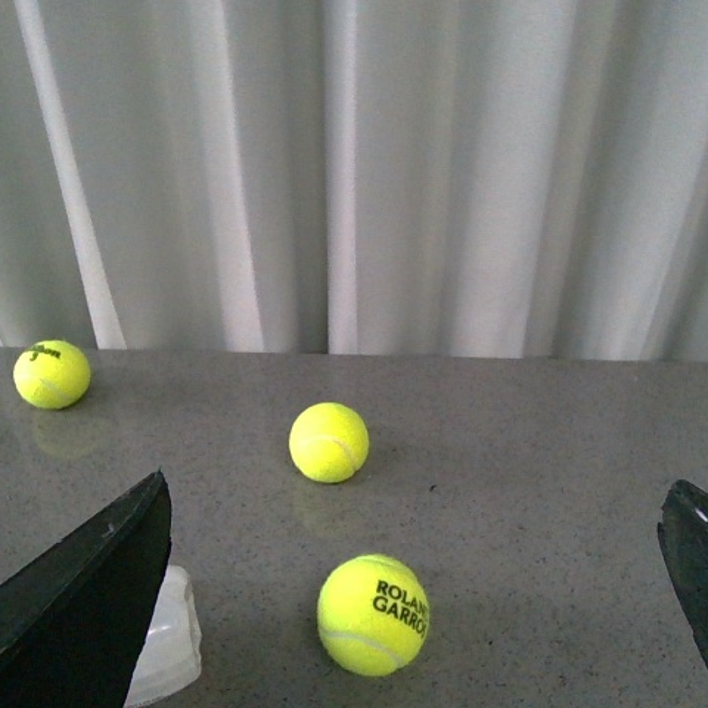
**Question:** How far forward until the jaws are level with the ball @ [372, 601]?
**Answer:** approximately 5.7 in

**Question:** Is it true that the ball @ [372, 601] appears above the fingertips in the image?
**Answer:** no

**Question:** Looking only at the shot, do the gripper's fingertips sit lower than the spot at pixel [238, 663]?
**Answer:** no

